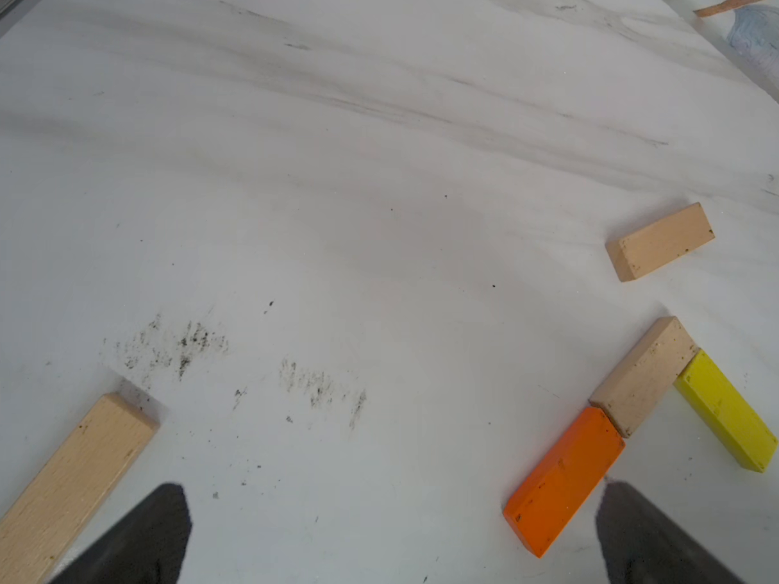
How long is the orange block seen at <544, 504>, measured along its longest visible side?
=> In real life, the orange block seen at <544, 504> is about 88 millimetres long.
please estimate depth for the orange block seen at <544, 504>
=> The distance from the camera to the orange block seen at <544, 504> is 256 millimetres.
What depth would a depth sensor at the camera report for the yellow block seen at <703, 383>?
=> In this image, the depth of the yellow block seen at <703, 383> is roughly 303 millimetres.
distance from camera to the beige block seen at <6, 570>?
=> From the viewpoint of this photo, the beige block seen at <6, 570> is 182 millimetres away.
